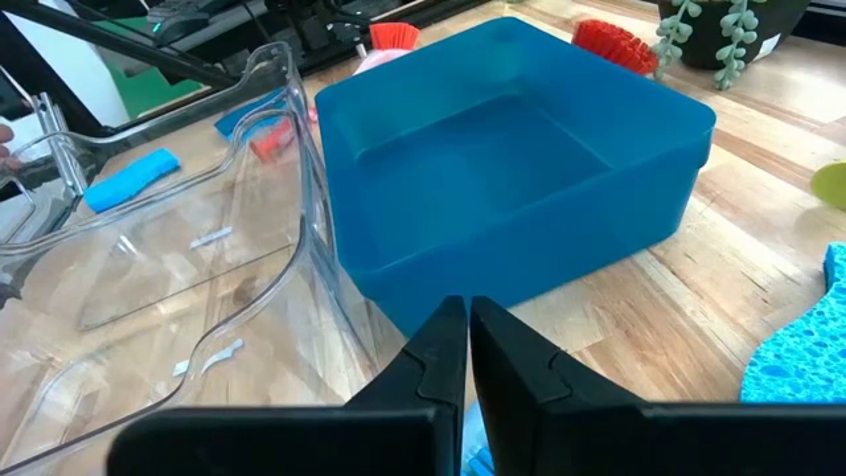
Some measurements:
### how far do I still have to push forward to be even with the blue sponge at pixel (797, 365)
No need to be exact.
The blue sponge at pixel (797, 365): 4cm.

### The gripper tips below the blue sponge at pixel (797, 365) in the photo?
No.

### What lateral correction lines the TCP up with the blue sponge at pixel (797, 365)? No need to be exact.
It's 13cm to the right.

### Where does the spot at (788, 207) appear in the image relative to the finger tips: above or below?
The spot at (788, 207) appears above the finger tips in the image.

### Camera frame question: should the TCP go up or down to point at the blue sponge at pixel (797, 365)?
Move the hand down.

